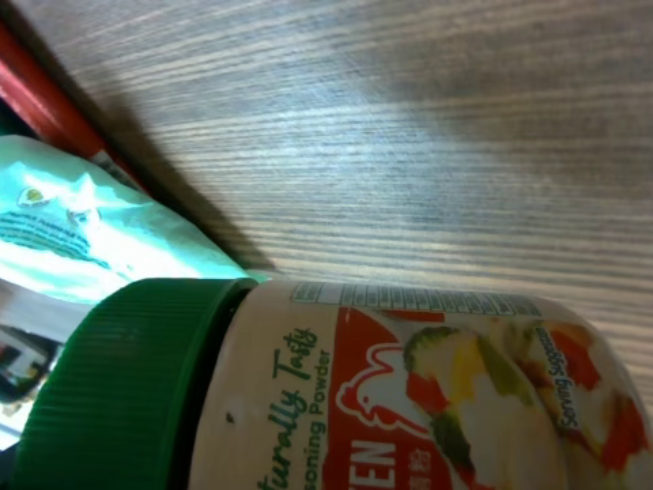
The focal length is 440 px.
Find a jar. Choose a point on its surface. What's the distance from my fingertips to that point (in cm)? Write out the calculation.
Where the fingertips would meet: at (332, 405), depth ≈ 9.5 cm
Jar: at (275, 385), depth ≈ 6.4 cm
Ahead = object depth - fingertip depth = 6.4 - 9.5 = -3.1 cm
Right of the fingertips ≈ -0.8 cm
Down from the fingertips ≈ -1.4 cm
Distance = sqrt(ahead^2 + right^2 + down^2) = sqrt((-3.1)^2 + (-0.8)^2 + (-1.4)^2) = 3.5 cm
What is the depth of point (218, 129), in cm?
14.0
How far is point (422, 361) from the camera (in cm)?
6.7
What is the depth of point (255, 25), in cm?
10.5
